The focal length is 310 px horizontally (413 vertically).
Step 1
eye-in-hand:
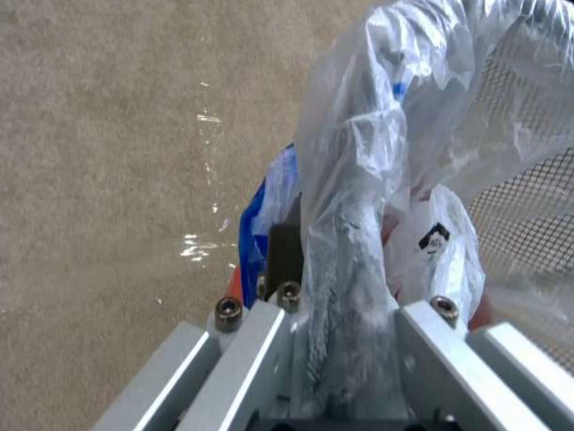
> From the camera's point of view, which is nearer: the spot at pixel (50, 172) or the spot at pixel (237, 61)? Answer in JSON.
{"answer": "spot at pixel (50, 172)"}
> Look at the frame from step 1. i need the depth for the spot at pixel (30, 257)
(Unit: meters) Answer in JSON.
{"answer_m": 0.365}
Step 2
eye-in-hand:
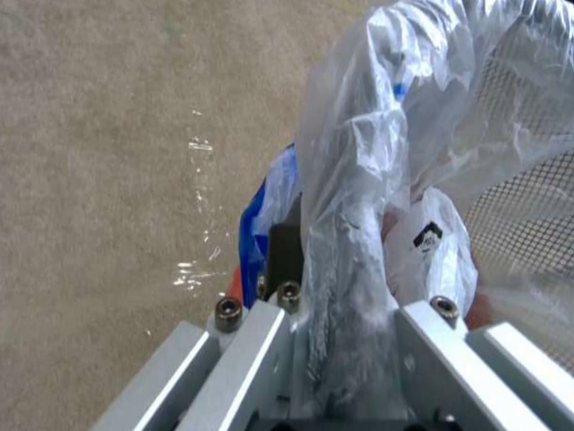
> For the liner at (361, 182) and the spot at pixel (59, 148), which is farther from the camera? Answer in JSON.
{"answer": "spot at pixel (59, 148)"}
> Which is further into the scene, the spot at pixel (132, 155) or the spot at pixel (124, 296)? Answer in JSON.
{"answer": "spot at pixel (132, 155)"}
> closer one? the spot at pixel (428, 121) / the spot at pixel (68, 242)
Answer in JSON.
{"answer": "spot at pixel (428, 121)"}
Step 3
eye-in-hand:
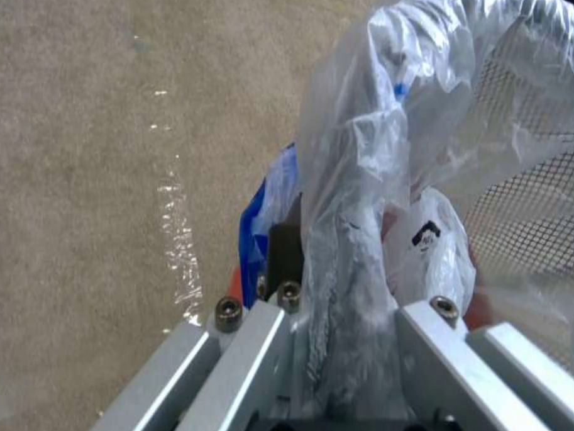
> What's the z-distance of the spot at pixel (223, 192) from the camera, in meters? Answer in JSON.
{"answer_m": 0.508}
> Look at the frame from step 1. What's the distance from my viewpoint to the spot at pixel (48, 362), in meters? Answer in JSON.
{"answer_m": 0.343}
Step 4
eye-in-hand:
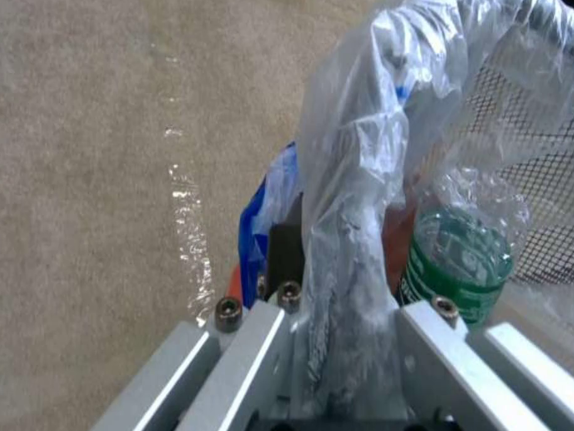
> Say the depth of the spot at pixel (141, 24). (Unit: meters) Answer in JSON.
{"answer_m": 0.568}
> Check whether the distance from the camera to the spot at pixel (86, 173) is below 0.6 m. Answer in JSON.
{"answer": true}
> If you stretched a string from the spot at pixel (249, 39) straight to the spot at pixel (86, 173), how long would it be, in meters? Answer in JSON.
{"answer_m": 0.403}
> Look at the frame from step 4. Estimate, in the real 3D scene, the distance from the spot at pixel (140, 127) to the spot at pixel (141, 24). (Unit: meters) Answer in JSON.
{"answer_m": 0.181}
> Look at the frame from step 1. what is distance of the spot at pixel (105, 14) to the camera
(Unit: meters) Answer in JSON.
{"answer_m": 0.516}
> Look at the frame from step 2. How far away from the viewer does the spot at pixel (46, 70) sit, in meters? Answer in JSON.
{"answer_m": 0.467}
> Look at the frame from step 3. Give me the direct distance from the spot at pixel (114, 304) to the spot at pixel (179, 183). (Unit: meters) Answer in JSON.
{"answer_m": 0.163}
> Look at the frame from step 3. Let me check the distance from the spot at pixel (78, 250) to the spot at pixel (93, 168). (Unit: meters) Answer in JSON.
{"answer_m": 0.095}
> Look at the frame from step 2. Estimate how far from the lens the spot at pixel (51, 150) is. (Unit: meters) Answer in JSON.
{"answer_m": 0.430}
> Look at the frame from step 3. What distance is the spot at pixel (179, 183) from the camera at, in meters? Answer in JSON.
{"answer_m": 0.481}
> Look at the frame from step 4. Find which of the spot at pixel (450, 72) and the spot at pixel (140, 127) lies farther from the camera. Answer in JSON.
{"answer": "spot at pixel (140, 127)"}
